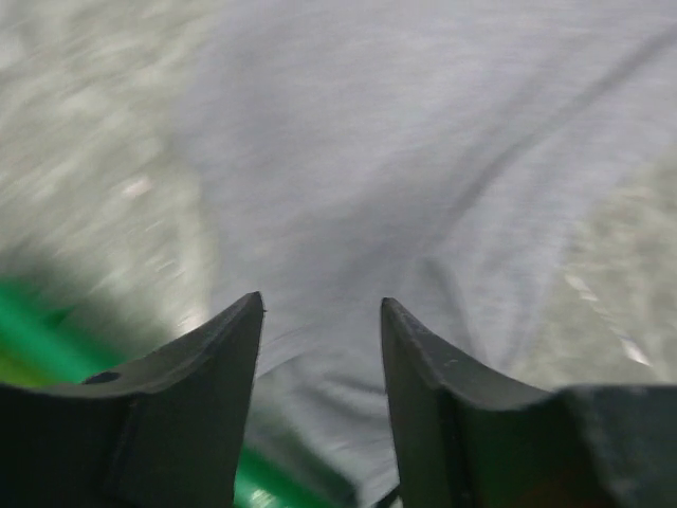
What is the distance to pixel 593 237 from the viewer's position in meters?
0.289

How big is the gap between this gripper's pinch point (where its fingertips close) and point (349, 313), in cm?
12.9

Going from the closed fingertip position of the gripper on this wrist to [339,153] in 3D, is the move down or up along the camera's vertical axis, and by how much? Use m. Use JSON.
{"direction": "up", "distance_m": 0.086}

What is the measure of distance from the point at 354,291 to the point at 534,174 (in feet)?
0.487

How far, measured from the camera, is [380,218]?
0.907ft

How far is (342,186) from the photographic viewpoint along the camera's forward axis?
0.902ft

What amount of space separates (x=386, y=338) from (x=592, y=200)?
23.6cm

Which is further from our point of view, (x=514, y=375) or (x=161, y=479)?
(x=514, y=375)

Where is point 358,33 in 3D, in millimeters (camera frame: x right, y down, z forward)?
(14, -149, 275)

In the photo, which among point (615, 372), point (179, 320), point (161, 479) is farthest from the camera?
point (615, 372)

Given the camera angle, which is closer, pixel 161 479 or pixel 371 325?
pixel 161 479

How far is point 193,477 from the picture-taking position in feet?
0.266

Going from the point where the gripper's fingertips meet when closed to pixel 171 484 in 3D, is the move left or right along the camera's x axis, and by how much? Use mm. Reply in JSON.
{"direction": "left", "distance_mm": 24}

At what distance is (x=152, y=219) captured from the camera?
266 mm

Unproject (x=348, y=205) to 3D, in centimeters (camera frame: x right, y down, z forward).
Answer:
(0.8, -3.4, 27.5)

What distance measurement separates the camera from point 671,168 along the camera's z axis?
0.292 meters

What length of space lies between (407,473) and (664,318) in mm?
299

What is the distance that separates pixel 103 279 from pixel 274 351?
119mm

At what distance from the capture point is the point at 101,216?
0.865 feet

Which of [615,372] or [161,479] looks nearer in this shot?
[161,479]

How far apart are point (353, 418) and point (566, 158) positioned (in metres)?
0.231

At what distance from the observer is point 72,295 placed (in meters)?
0.263

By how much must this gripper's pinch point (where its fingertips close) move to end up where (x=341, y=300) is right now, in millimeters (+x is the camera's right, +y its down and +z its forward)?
(9, 11, 126)

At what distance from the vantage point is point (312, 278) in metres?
0.274

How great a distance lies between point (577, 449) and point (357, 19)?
0.298 meters

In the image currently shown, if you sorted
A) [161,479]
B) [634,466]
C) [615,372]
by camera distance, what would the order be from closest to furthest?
[634,466] → [161,479] → [615,372]

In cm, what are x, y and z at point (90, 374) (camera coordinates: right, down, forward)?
(-12.4, 5.9, 20.7)
